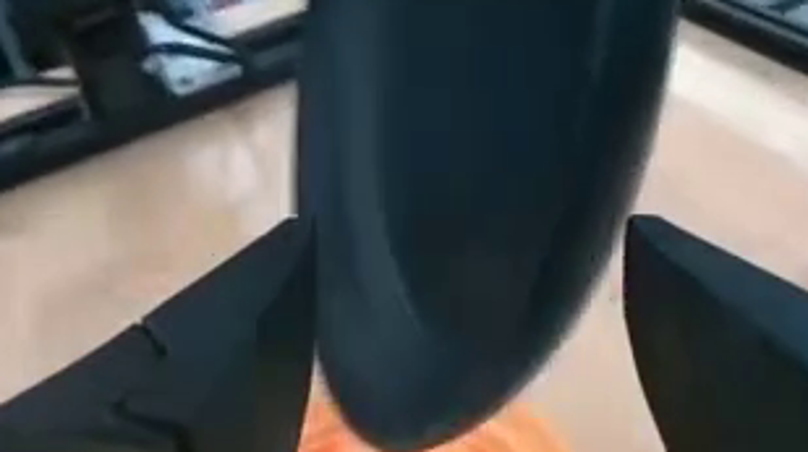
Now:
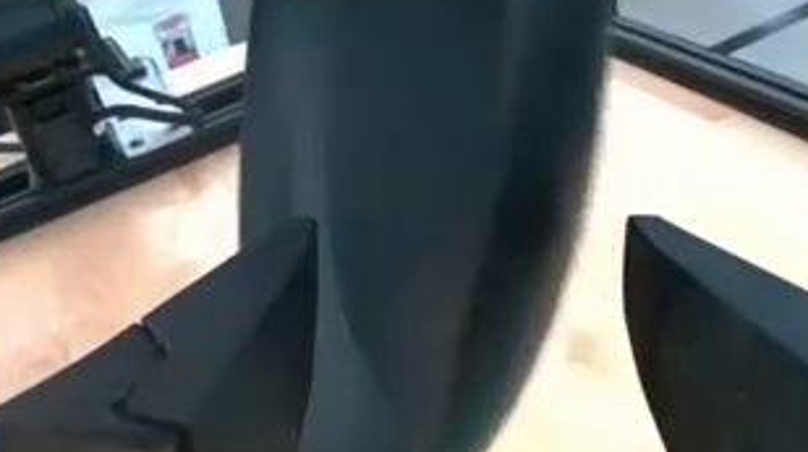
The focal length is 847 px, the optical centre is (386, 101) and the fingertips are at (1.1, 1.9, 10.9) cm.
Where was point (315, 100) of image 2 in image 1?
[375, 62]
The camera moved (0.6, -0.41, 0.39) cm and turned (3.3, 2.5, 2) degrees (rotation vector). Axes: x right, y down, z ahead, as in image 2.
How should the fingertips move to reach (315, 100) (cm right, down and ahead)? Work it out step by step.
Same point in image 1: (375, 62)
Lens distortion: small
Without the rotation = (375, 62) rotated by (-3.3, -2.5, -2) degrees = (338, 112)
Disparity in x = 338 - 315 = 23 px
Pixels from centre = 338 - 386 = -48 px
Depth = (focal length · move right - pixels from centre · move ahead) / disparity = (847 · 0.6 - (-48) · 0.39) / 23 = (508.2 - (-18.72)) / 23 = 526.92 / 23 = 22.9 cm
Right of the camera = (x - centre x) · depth / focal length = (315 - 386) · 22.9 / 847 = -1.9 cm
Down from the camera = (y - centre y) · depth / focal length = (100 - 101) · 22.9 / 847 = 0.0 cm
From the fingertips = (right, down, depth) - fingertips = (-1.9, 0.0, 22.9) - (1.1, 1.9, 10.9) = (-3.0, -1.9, 12.0) cm
Would closing now pinch that exact spot? no
